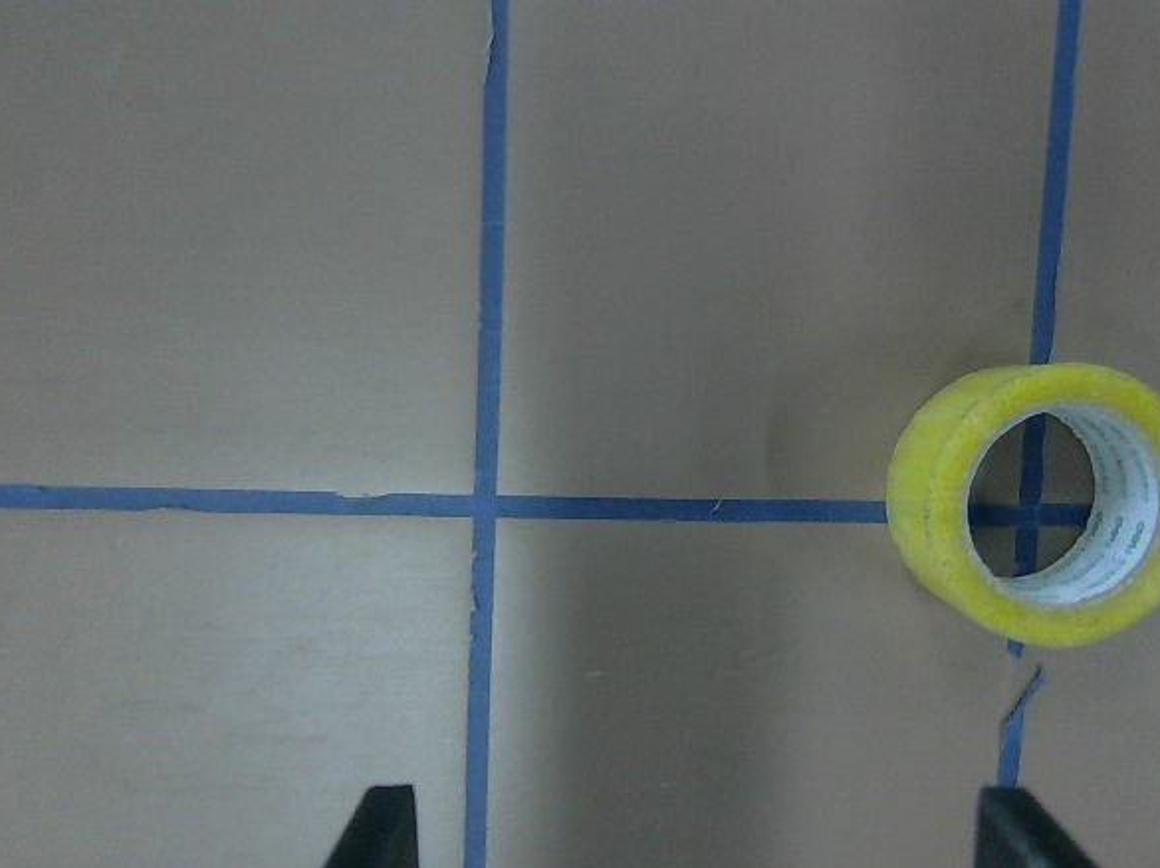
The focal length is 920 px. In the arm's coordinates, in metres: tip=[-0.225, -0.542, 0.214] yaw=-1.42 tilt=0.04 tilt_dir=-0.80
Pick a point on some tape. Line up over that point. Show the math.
Tape: at (1131, 555)
Going straight down, the gripper lands at: (632, 572)
Gap right in the picture ≈ 0.185 m
Gap up in the picture ≈ 0.012 m
Picture right, in the arm's axes = (cos(yaw), sin(yaw)) = (cos(-1.42), sin(-1.42)) = (0.150, -0.989)
Picture up, in the arm's axes = (-sin(yaw), cos(yaw)) = (0.989, 0.150)
Move = gap right × picture right + gap up × picture up = 0.185 × (0.150, -0.989) + 0.012 × (0.989, 0.150) = (0.040, -0.181) m
Goal = tip + move = (-0.225, -0.542) + (0.040, -0.181) = (-0.185, -0.723) m
Distance to move = √(0.040² + (-0.181)²) = 0.185 m
Lined up to begin with (within 0.02 m)? 0.185 ≥ 0.02, so no
